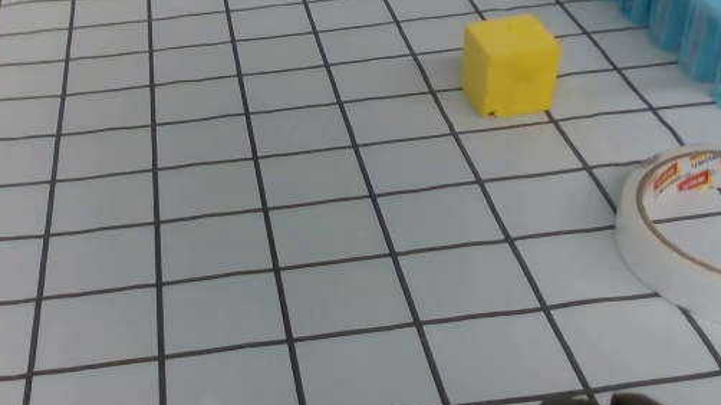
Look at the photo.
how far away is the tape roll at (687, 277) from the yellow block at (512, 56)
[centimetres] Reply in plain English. They're about 15.1 centimetres apart.
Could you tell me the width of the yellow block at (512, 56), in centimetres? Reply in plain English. Close to 5.0 centimetres.
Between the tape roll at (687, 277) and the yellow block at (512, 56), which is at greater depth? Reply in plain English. The yellow block, I'd say.
